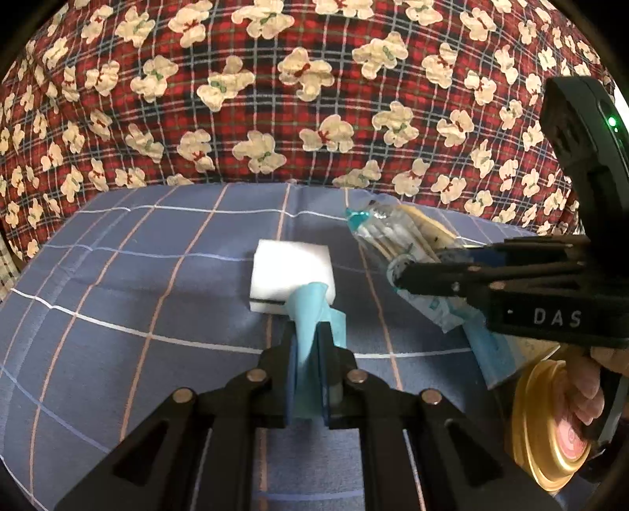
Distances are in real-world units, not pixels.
the spot at pixel (124, 219) to the spot at pixel (440, 235) dist: 35 cm
camera depth of the spot at pixel (218, 309): 17 cm
camera range to the spot at pixel (123, 286): 17 cm
camera range to the spot at pixel (242, 184): 34 cm
the spot at pixel (463, 356) camera depth: 16 cm
